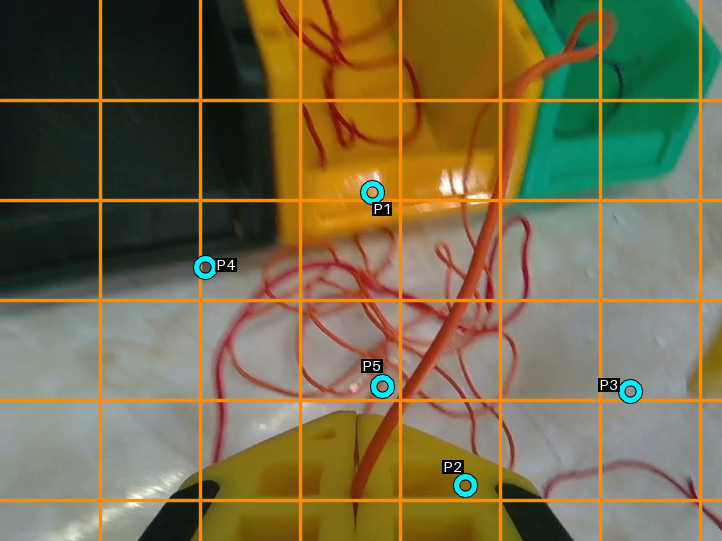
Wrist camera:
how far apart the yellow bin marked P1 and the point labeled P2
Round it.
The point labeled P2 lies at a distance from the yellow bin marked P1 of about 14 centimetres.

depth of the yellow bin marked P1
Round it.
The estimated depth of the yellow bin marked P1 from the camera is 19 centimetres.

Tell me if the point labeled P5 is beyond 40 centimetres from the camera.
no

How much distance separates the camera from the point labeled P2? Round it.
The distance between the lens and the point labeled P2 is 6 centimetres.

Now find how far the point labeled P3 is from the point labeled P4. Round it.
The segment joining the point labeled P4 and the point labeled P3 has a length of 23 centimetres.

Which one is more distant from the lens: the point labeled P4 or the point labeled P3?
Between the point labeled P4 and the point labeled P3, the greater distance from the camera belongs to the point labeled P3.

